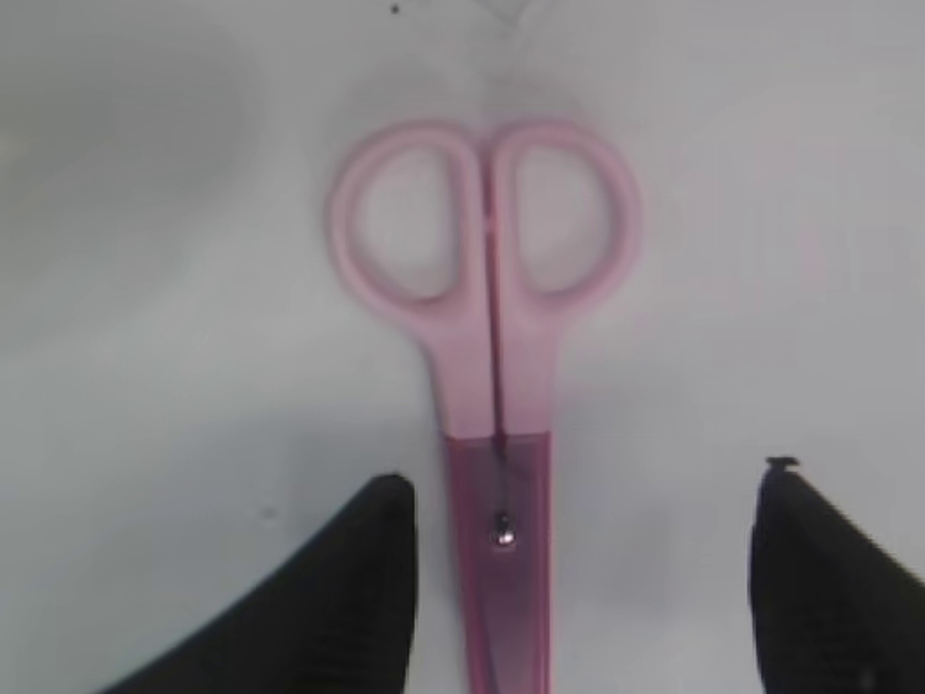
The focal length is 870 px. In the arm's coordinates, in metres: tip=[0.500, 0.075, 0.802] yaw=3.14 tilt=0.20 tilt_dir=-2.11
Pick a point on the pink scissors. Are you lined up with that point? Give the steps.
Pink scissors: pixel (491, 330)
Where the gripper would land: (561, 442)
Offset right in the image ≈ -0.012 m
Offset up in the image ≈ 0.021 m
Image right, in the arm's axes = (cos(yaw), sin(yaw)) = (cos(3.14), sin(3.14)) = (-1.000, 0.002)
Image up, in the arm's axes = (-sin(yaw), cos(yaw)) = (-0.002, -1.000)
Move = offset right × image right + offset up × image up = -0.012 × (-1.000, 0.002) + 0.021 × (-0.002, -1.000) = (0.012, -0.021) m
New position = tip + move = (0.500, 0.075) + (0.012, -0.021) = (0.512, 0.054) m
Distance to move = √(0.012² + (-0.021)²) = 0.024 m
Lined up (within 0.02 m)? 0.024 ≥ 0.02, so no
